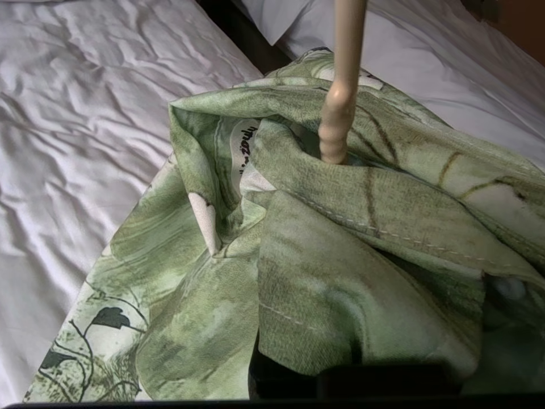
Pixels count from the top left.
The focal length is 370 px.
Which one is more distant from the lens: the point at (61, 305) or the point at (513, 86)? the point at (513, 86)
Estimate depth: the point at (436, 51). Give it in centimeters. 115.2 centimetres
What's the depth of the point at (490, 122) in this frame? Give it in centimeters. 101.0 centimetres
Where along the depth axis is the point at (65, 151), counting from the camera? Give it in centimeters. 47.3 centimetres
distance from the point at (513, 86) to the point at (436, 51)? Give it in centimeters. 32.3 centimetres
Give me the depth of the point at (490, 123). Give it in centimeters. 100.9 centimetres
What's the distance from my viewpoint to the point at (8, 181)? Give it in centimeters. 42.2 centimetres
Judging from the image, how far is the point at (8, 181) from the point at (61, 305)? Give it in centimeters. 16.7 centimetres
